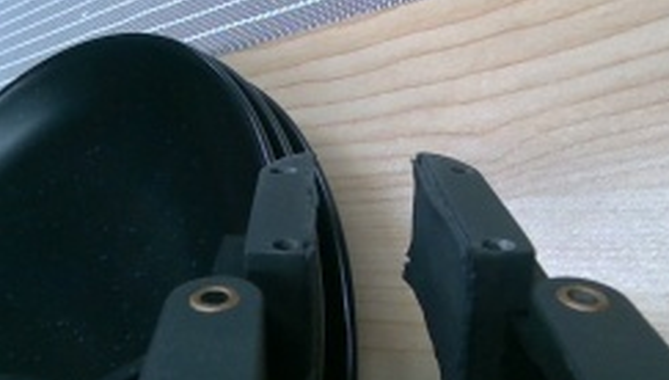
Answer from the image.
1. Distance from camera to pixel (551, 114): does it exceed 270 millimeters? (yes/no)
No
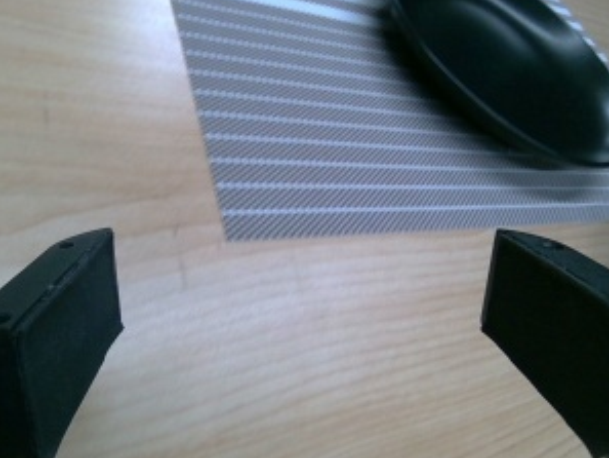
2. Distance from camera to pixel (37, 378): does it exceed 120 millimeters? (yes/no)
No
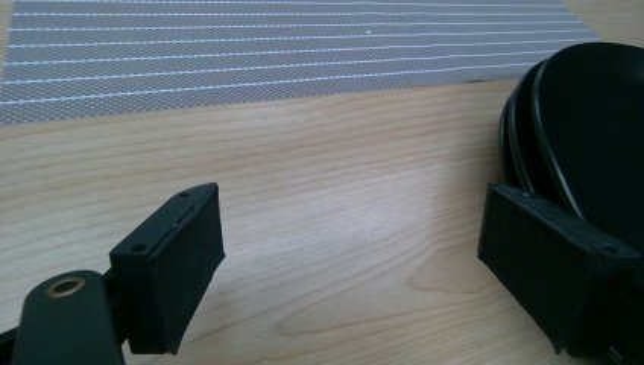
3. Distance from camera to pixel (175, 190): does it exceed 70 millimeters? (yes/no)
Yes
